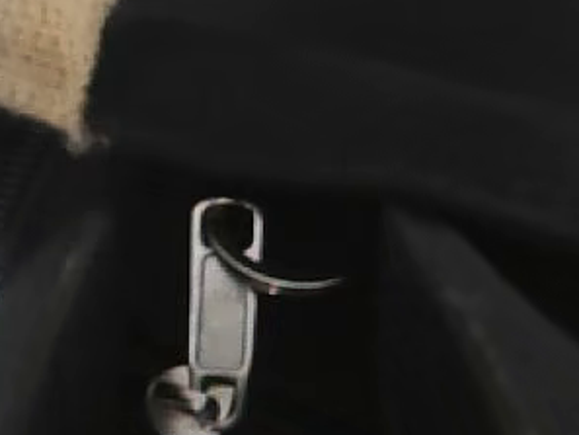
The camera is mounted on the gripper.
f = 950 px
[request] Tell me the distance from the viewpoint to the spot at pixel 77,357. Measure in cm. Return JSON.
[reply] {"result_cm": 10.1}
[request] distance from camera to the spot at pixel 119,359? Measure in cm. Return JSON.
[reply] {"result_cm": 12.4}
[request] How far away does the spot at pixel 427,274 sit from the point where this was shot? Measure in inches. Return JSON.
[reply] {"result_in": 4.0}
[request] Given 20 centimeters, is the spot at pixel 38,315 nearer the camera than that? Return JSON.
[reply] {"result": true}
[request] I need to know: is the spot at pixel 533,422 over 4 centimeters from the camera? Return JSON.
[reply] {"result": true}
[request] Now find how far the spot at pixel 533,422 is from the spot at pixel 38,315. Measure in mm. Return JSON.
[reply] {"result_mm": 45}
